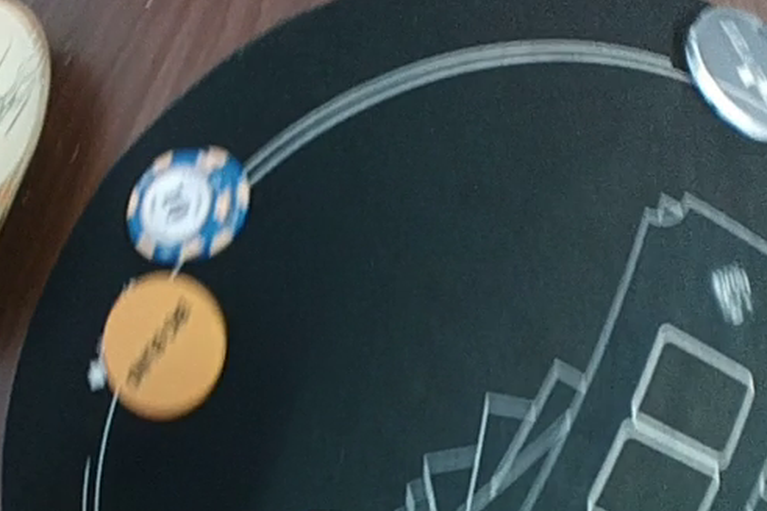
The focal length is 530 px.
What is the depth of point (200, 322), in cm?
17.9
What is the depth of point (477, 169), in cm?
17.2
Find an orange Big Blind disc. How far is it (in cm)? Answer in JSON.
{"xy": [166, 333], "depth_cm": 18.1}
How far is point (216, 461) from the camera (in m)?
0.18
